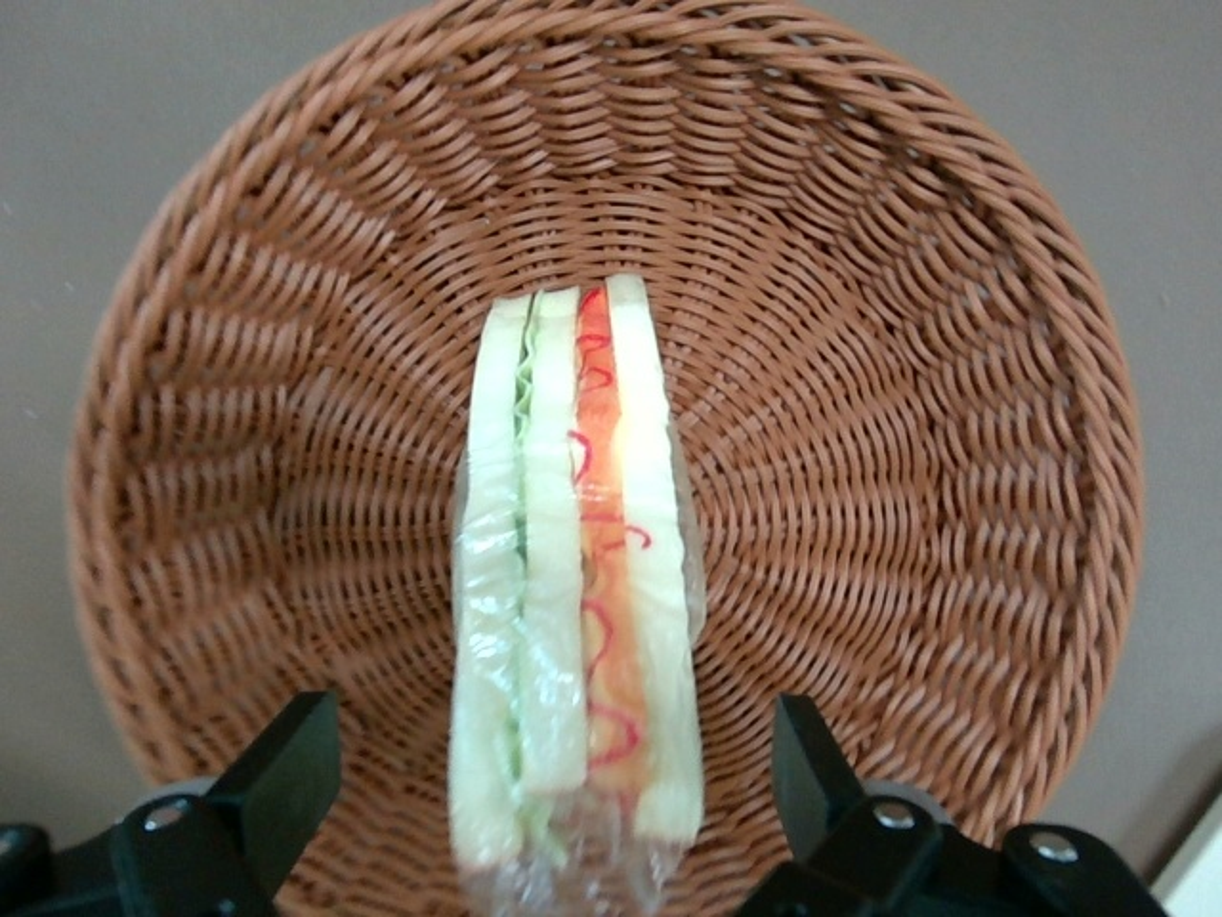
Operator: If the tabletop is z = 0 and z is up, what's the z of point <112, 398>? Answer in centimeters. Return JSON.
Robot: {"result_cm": 5.5}
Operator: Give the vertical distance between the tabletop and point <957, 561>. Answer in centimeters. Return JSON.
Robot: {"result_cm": 2.0}
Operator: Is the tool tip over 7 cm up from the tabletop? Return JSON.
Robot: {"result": true}
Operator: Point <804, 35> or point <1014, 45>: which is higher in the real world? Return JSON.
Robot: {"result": "point <804, 35>"}
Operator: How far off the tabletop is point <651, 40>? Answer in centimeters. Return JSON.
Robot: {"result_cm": 5.2}
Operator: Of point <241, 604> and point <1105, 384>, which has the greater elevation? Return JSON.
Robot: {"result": "point <1105, 384>"}
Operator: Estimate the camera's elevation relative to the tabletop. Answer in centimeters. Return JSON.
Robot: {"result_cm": 25.3}
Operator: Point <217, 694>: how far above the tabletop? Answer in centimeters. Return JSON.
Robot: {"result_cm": 3.7}
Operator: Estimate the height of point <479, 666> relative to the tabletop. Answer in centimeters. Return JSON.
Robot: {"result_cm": 11.1}
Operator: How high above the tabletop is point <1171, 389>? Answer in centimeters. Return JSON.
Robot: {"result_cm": 0.0}
